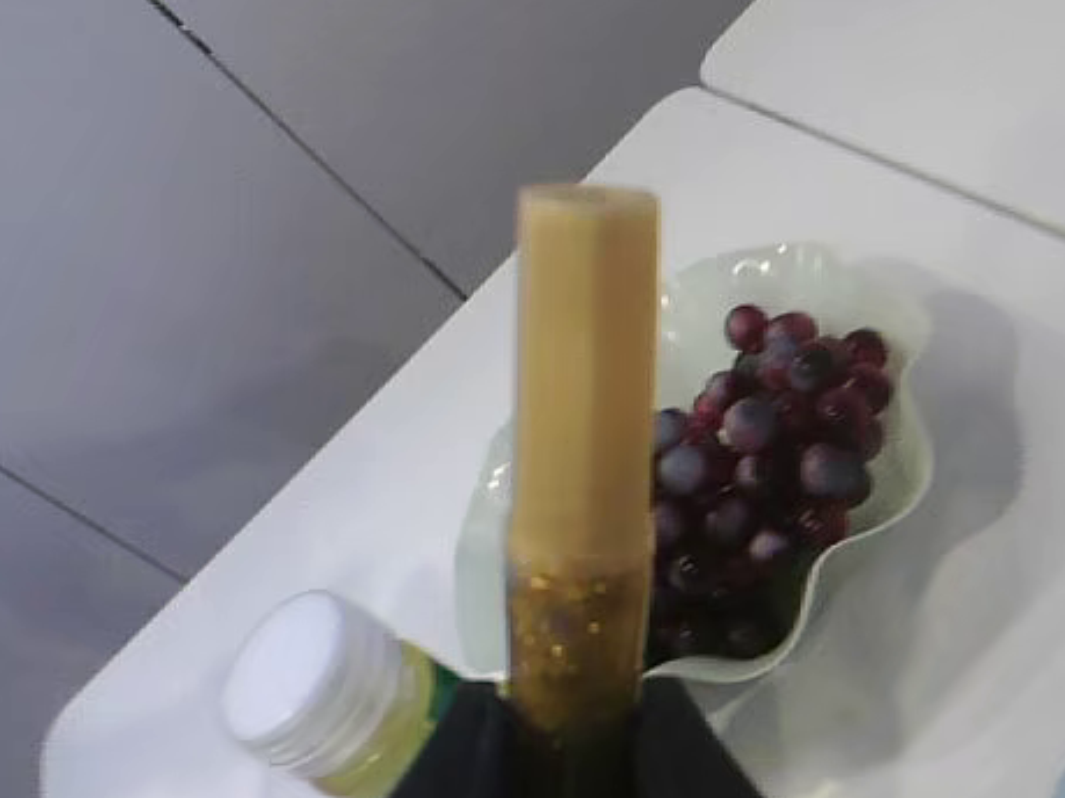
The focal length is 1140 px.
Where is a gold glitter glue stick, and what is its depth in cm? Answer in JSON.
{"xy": [585, 240], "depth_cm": 9.2}
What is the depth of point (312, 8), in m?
0.967
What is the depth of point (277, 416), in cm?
111.3
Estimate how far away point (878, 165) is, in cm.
56.9
